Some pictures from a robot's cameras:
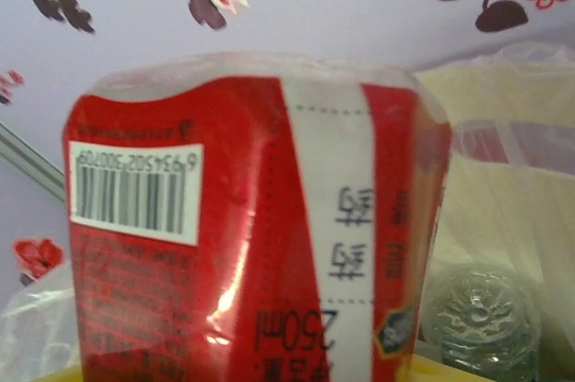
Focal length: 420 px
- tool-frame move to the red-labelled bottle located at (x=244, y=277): Left: 0 cm, then up: 4 cm, then back: 2 cm
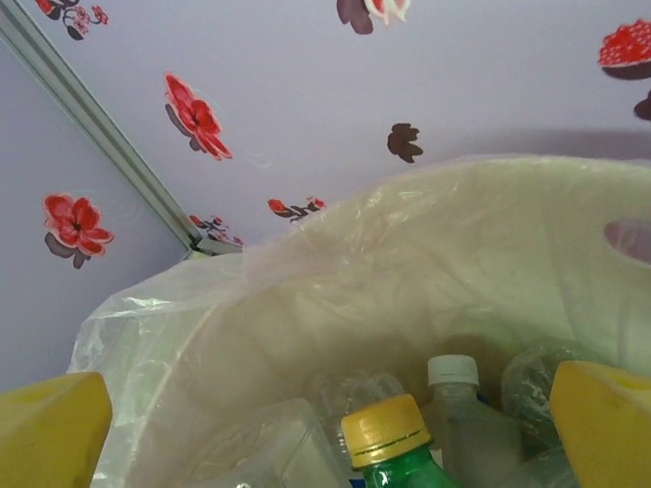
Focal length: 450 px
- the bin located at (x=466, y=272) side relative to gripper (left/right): Right
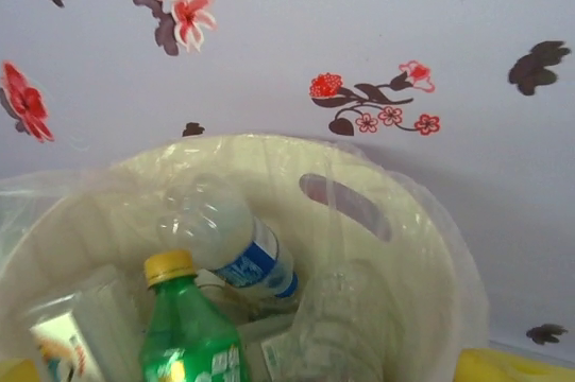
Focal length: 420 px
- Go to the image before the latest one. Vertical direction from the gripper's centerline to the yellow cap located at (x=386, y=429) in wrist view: Down
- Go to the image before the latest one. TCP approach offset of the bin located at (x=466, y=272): 15 cm
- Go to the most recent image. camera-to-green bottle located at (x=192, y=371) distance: 22 cm
